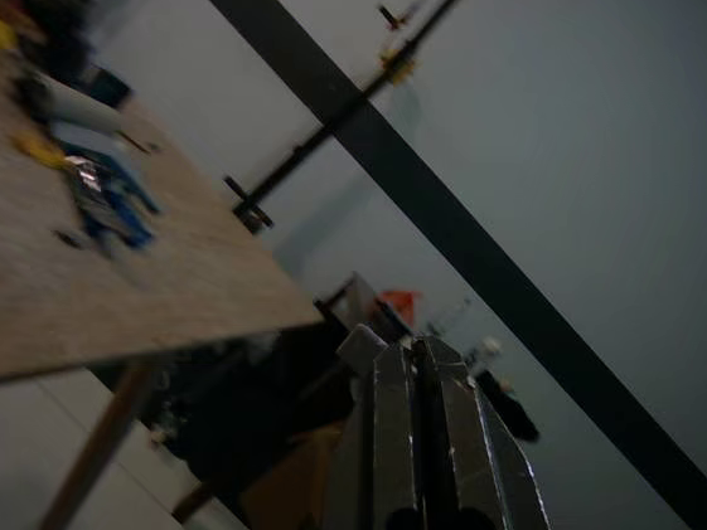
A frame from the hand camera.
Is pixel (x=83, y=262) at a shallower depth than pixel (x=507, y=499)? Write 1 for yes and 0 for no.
0
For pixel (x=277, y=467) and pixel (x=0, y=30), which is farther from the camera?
My answer is pixel (x=277, y=467).
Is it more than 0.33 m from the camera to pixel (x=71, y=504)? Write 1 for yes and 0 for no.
1
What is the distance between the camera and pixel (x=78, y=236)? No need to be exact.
It's about 0.37 m away.
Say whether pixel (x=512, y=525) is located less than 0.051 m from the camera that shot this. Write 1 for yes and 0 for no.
0
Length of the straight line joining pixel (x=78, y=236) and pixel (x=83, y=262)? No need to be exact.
About 0.03 m, straight-line.
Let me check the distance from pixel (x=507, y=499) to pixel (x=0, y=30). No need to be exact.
About 0.62 m, straight-line.
